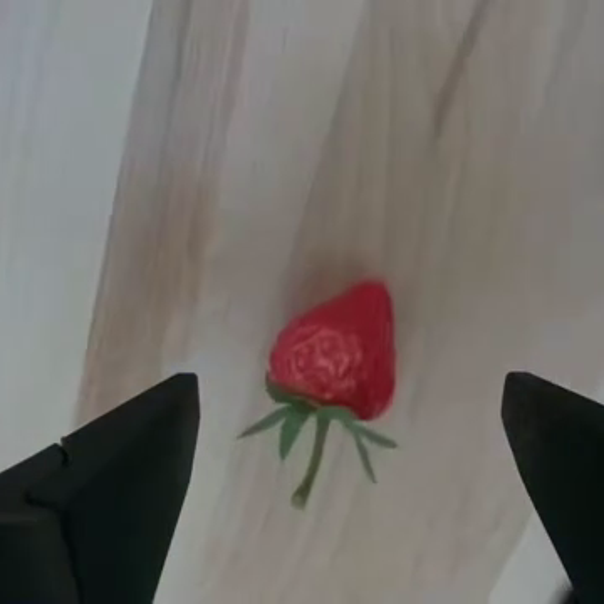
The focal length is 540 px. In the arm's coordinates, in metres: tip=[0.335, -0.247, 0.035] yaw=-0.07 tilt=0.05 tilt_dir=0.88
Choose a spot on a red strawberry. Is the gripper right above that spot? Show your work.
Red strawberry: pixel (336, 346)
Going straight down, the gripper lands at: (350, 377)
Error right in the image ≈ -0.003 m
Error up in the image ≈ 0.007 m
Image right, in the arm's axes = (cos(yaw), sin(yaw)) = (cos(-0.07), sin(-0.07)) = (0.998, -0.070)
Image up, in the arm's axes = (-sin(yaw), cos(yaw)) = (0.070, 0.998)
Move = error right × image right + error up × image up = -0.003 × (0.998, -0.070) + 0.007 × (0.070, 0.998) = (-0.003, 0.007) m
New position = tip + move = (0.335, -0.247) + (-0.003, 0.007) = (0.332, -0.240) m
Length of the move = √((-0.003)² + 0.007²) = 0.008 m
Lined up (within 0.02 m)? 0.008 < 0.02, so yes
